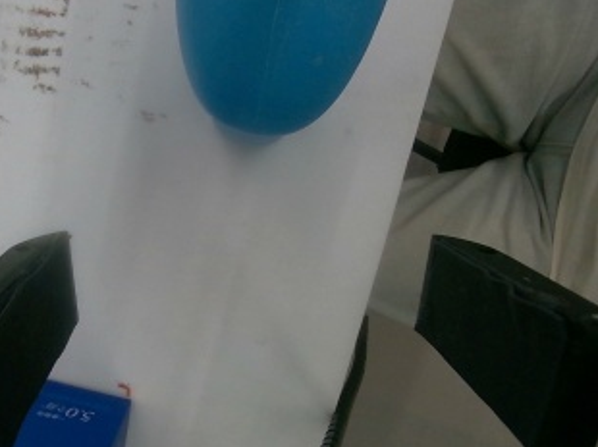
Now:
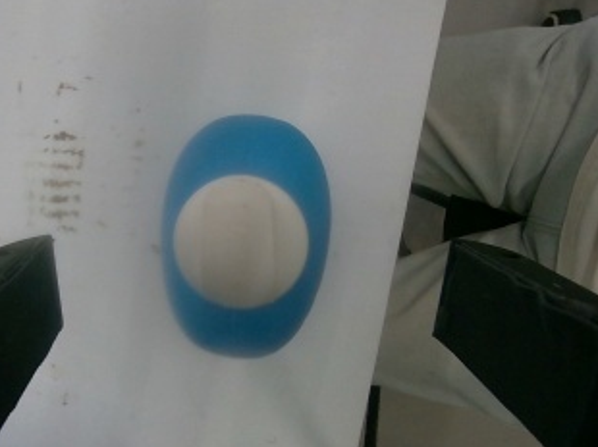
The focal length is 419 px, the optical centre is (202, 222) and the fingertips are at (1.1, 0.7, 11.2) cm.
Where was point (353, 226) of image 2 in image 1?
[373, 101]
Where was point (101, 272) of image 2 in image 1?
[82, 141]
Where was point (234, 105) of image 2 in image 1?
out of view
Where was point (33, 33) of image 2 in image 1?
out of view
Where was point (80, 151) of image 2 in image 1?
out of view
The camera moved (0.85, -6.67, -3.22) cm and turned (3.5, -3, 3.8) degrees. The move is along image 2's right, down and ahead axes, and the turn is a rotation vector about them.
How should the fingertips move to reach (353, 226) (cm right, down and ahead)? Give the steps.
Match in image 1: (373, 101)
Lens distortion: small
Without the rotation = (373, 101) rotated by (-3.5, 3, -3.8) degrees = (388, 114)
Parallax in y = 114 - 226 = -112 px
Pixels from centre = 114 - 222 = -108 px
Depth = (focal length * move down - pixels from centre * move ahead) / parallax = (419 * (-6.67) - (-108) * (-3.22)) / (-112) = (-2794.73 - 347.76) / (-112) = -3142.49 / (-112) = 28.1 cm
Right of the camera = (x - centre x) * depth / focal length = (353 - 202) * 28.1 / 419 = 10.1 cm
Down from the camera = (y - centre y) * depth / focal length = (226 - 222) * 28.1 / 419 = 0.3 cm
From the fingertips = (right, down, depth) - fingertips = (10.1, 0.3, 28.1) - (1.1, 0.7, 11.2) = (9.0, -0.4, 16.9) cm
Between the fingers? no
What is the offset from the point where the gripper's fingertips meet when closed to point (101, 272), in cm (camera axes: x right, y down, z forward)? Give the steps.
Match in image 1: (82, 141)
Lens distortion: small
Without the rotation = (82, 141) rotated by (-3.5, 3, -3.8) degrees = (102, 175)
Parallax in y = 175 - 272 = -97 px
Pixels from centre = 175 - 222 = -47 px
Depth = (focal length * move down - pixels from centre * move ahead) / parallax = (419 * (-6.67) - (-47) * (-3.22)) / (-97) = (-2794.73 - 151.34) / (-97) = -2946.07 / (-97) = 30.4 cm
Right of the camera = (x - centre x) * depth / focal length = (101 - 202) * 30.4 / 419 = -7.3 cm
Down from the camera = (y - centre y) * depth / focal length = (272 - 222) * 30.4 / 419 = 3.6 cm
From the fingertips = (right, down, depth) - fingertips = (-7.3, 3.6, 30.4) - (1.1, 0.7, 11.2) = (-8.4, 2.9, 19.2) cm
Between the fingers? no
